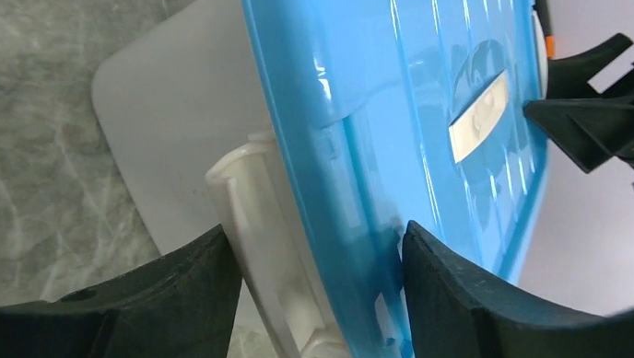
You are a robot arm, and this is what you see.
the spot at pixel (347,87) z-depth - 11.8 cm
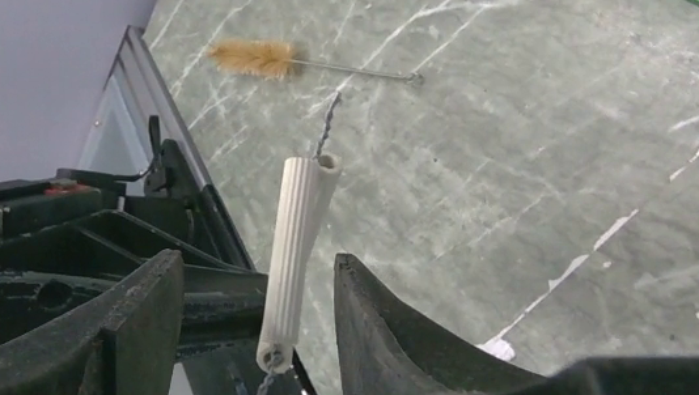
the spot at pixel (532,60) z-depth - 28.3 cm
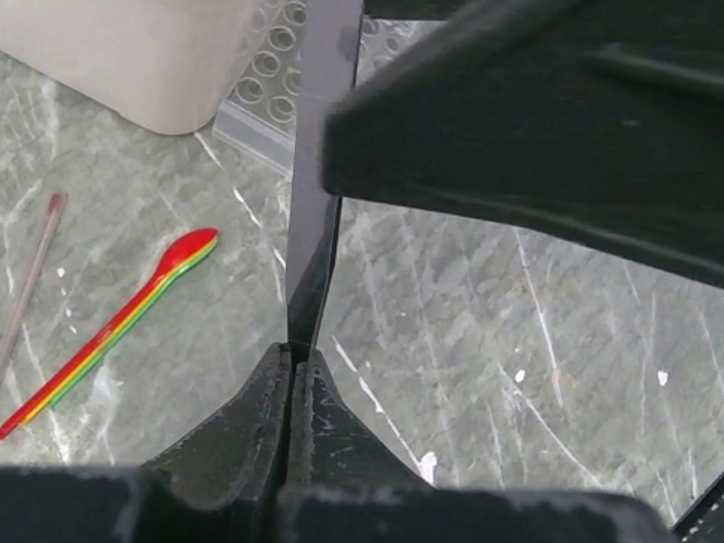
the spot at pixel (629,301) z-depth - 43.1 cm
